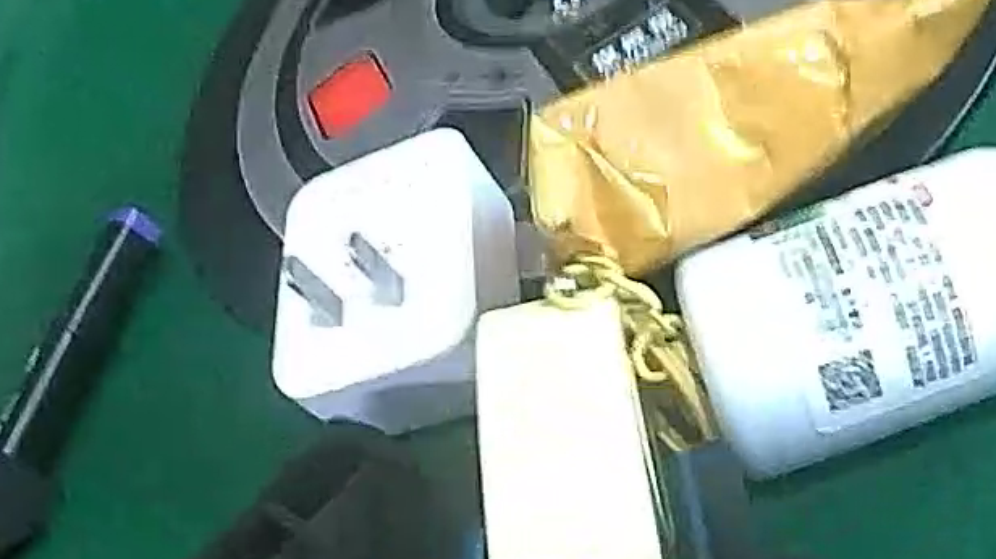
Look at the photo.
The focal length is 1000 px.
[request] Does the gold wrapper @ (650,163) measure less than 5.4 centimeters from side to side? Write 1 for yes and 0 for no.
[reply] 1
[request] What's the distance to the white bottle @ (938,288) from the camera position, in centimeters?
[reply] The white bottle @ (938,288) is at a depth of 12.0 centimeters.
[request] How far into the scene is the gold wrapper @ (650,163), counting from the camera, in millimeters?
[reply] The distance between the lens and the gold wrapper @ (650,163) is 156 millimeters.
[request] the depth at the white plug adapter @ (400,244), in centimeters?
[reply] The distance between the lens and the white plug adapter @ (400,244) is 16.8 centimeters.
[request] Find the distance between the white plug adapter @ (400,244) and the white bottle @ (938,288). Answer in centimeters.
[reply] Taking depth into account, the white plug adapter @ (400,244) and the white bottle @ (938,288) are 8.9 centimeters apart.
